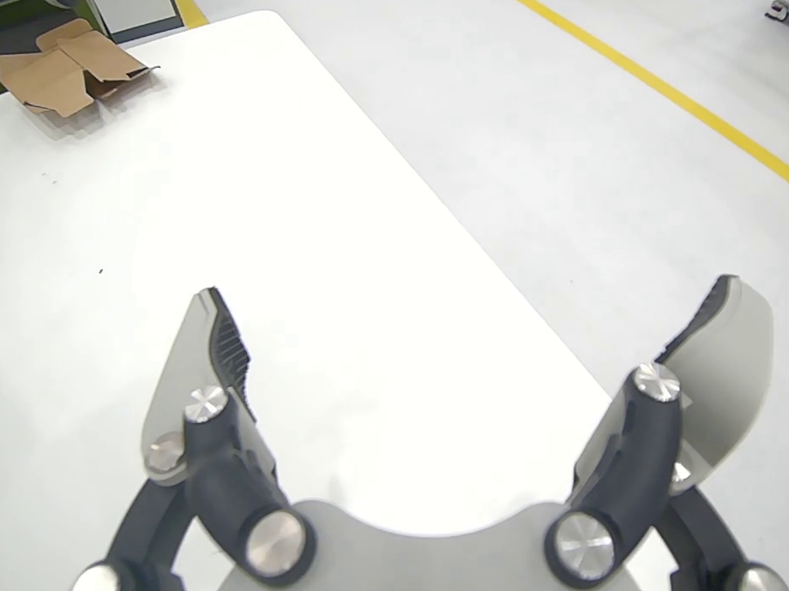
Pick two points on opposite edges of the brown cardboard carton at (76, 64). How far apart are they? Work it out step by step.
True size ≈ 13.6 cm
Edges: (14, 95), (116, 45)
Size in pixels = √((116 - 14)² + (95 - 45)²) = 114 px
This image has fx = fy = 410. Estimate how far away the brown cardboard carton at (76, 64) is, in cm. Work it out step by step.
Depth = focal length · true size / size in pixels = 410 · 13.6 / 114 = 48.9 cm
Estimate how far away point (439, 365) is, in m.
0.346
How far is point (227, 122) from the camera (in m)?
0.481
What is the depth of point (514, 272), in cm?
113.8
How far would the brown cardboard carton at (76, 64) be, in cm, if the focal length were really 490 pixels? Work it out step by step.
Depth = focal length · true size / size in pixels = 490 · 13.6 / 114 = 58.5 cm
